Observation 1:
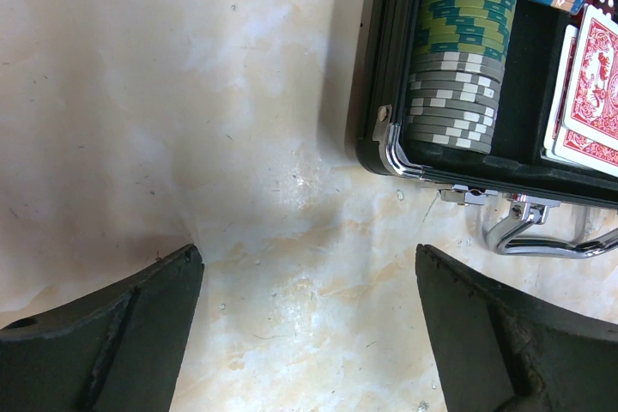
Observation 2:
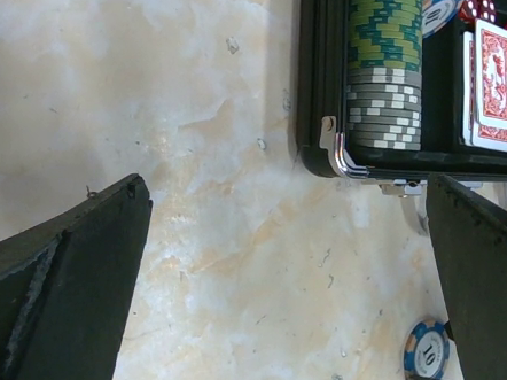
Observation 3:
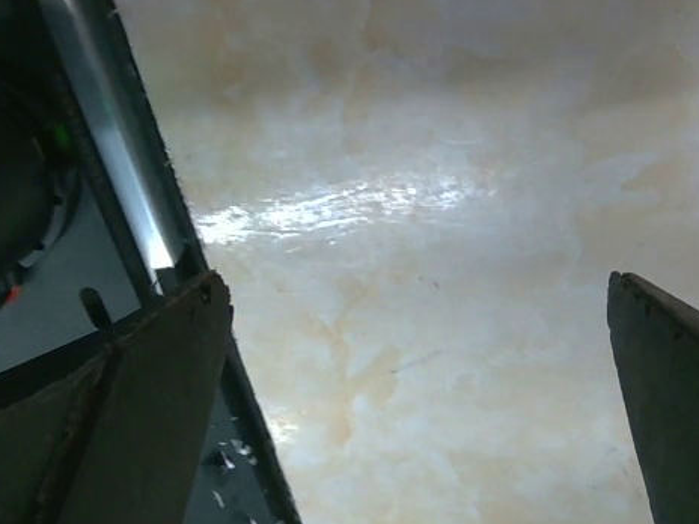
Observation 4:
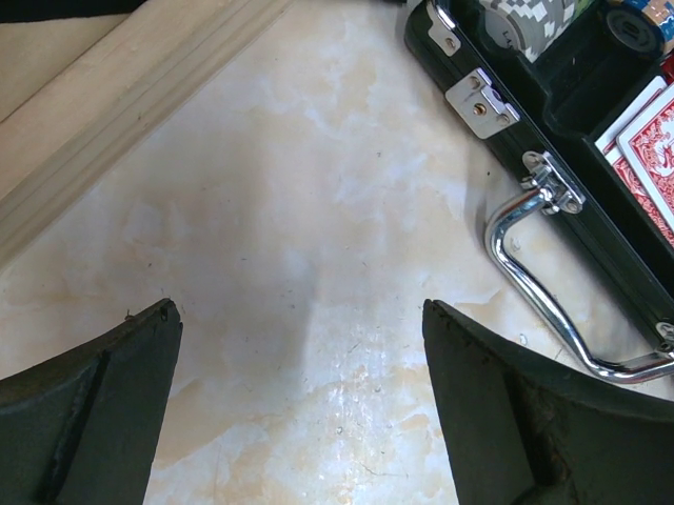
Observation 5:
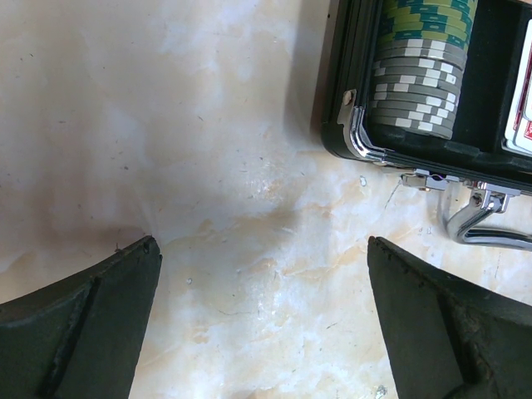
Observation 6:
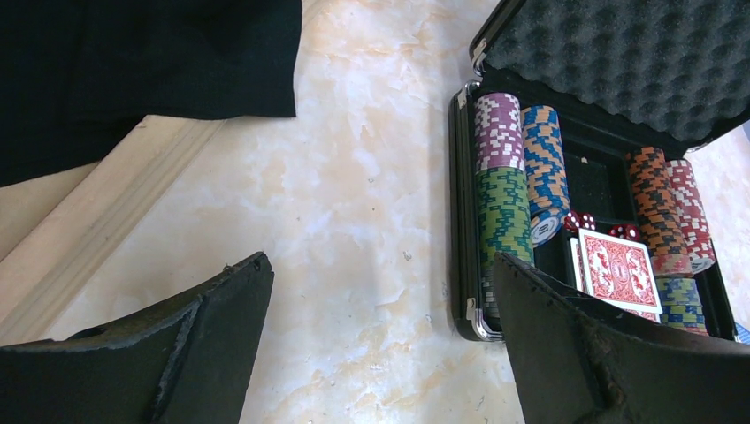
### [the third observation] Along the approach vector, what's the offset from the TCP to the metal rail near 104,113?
approx. 5.4 centimetres

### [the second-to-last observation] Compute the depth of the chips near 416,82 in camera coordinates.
approx. 14.3 centimetres

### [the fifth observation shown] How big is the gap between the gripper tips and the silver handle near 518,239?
approx. 18.5 centimetres

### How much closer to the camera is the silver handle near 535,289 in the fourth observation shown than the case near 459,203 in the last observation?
6.8 centimetres

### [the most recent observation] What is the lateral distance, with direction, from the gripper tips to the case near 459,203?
right 5.9 centimetres

